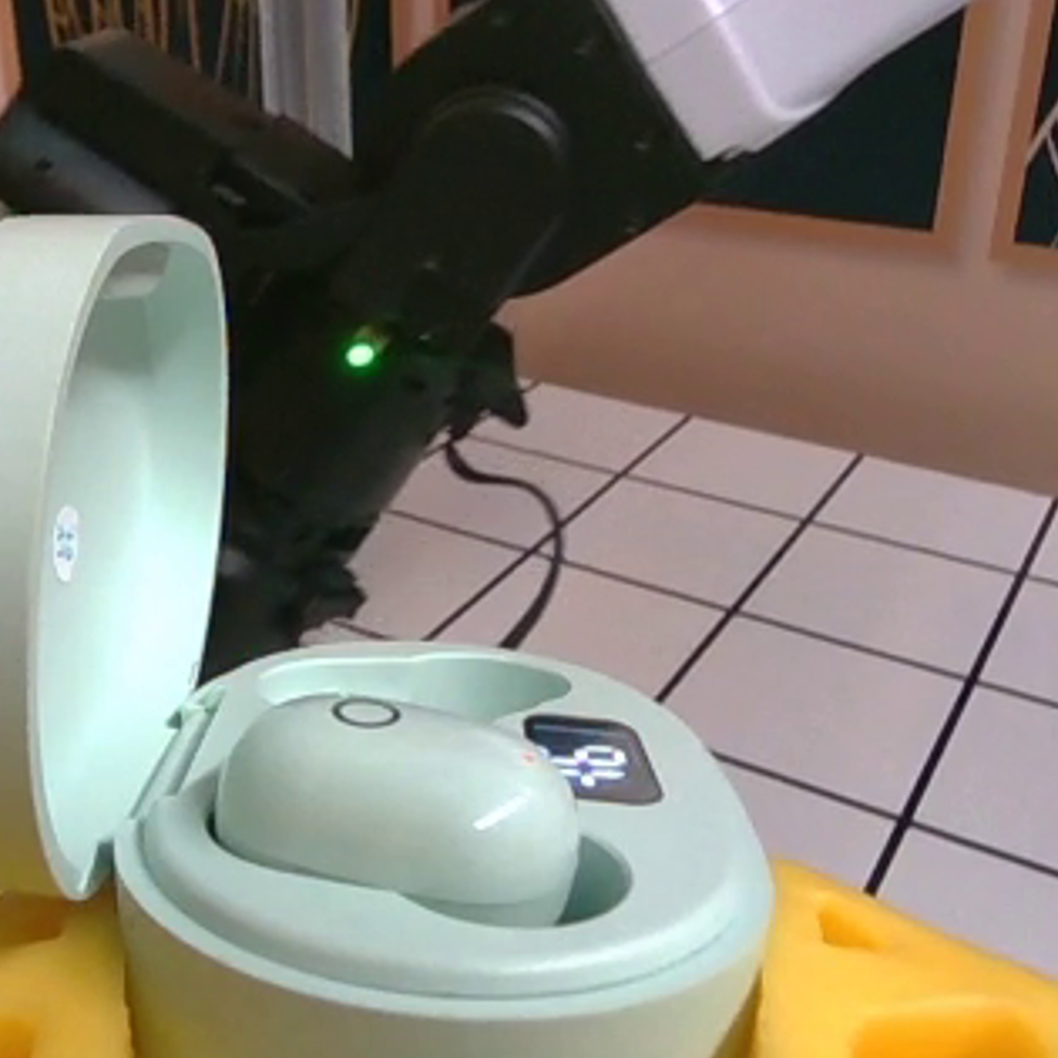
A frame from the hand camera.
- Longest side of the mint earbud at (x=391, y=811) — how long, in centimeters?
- About 2.0cm.
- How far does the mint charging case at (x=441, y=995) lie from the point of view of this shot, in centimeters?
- About 6.3cm.
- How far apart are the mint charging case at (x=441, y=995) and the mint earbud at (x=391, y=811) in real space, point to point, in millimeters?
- About 11mm.
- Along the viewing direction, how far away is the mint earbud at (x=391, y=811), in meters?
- About 0.071m.
